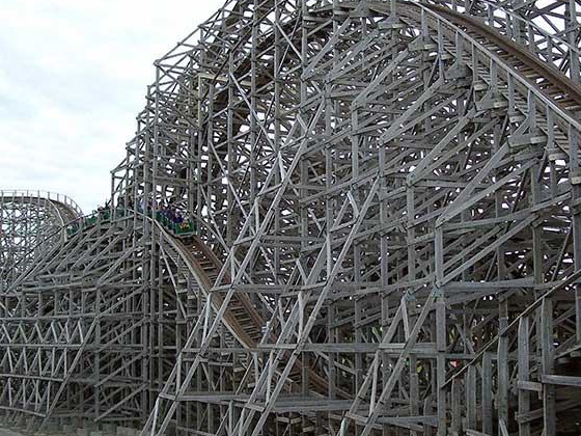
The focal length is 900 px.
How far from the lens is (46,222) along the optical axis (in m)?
40.0

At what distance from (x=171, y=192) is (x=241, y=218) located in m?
3.39

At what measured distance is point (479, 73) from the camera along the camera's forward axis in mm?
13674

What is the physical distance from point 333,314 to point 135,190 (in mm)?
10232

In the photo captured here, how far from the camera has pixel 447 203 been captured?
15.5m

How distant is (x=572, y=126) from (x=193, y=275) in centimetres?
1147

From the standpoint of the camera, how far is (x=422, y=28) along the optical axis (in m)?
15.2

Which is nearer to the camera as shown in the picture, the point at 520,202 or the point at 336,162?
the point at 520,202

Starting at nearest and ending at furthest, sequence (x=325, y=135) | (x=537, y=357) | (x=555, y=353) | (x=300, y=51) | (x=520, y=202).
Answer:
1. (x=555, y=353)
2. (x=537, y=357)
3. (x=520, y=202)
4. (x=325, y=135)
5. (x=300, y=51)

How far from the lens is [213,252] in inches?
889

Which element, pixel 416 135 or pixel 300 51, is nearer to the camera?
pixel 416 135

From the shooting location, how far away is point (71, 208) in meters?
40.5

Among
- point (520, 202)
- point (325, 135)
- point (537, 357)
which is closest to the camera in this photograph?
point (537, 357)

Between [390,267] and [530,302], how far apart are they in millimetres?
4074

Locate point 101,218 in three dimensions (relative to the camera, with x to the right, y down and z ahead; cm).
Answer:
(-546, 2, 2597)

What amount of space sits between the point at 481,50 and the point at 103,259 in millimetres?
13845

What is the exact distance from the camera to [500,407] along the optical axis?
1012 cm

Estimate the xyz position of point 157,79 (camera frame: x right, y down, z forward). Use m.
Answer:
(-3.70, -3.85, 25.01)

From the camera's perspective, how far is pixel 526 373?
381 inches

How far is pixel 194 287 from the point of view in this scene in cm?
2063

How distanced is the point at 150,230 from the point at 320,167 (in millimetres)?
5220

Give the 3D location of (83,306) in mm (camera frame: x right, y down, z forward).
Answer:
(-5276, 2262, 22956)

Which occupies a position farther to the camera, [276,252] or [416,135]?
[276,252]
